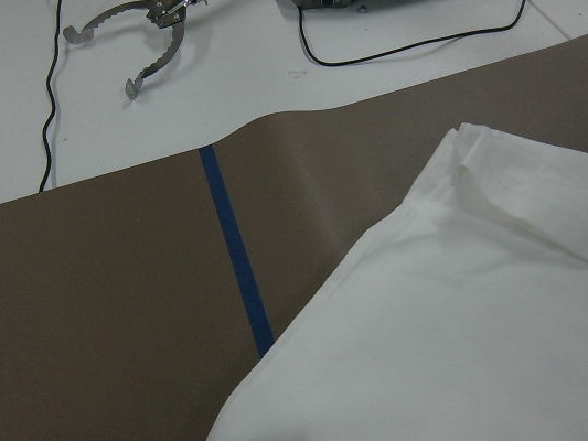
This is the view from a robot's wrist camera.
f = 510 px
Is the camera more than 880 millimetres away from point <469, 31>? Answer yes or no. no
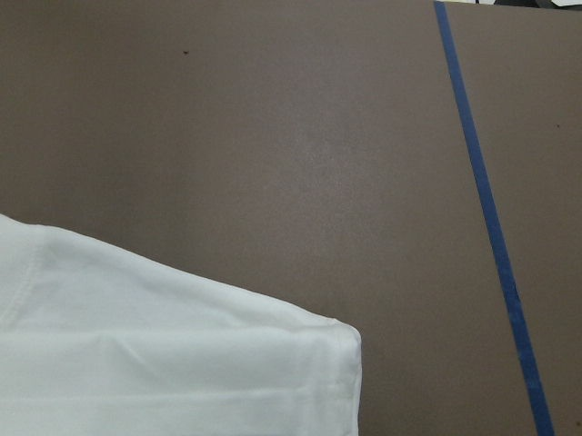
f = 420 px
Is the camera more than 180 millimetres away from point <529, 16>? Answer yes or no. yes
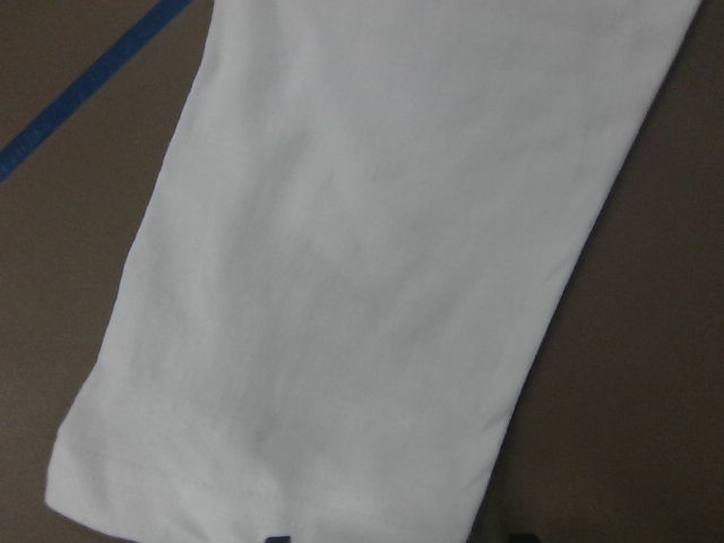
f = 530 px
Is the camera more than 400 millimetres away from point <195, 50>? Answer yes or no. no
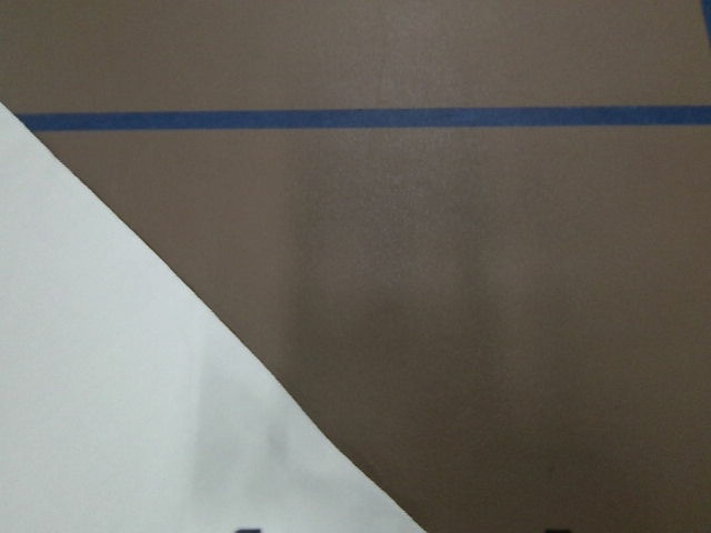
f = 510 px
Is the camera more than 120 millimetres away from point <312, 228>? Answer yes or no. yes
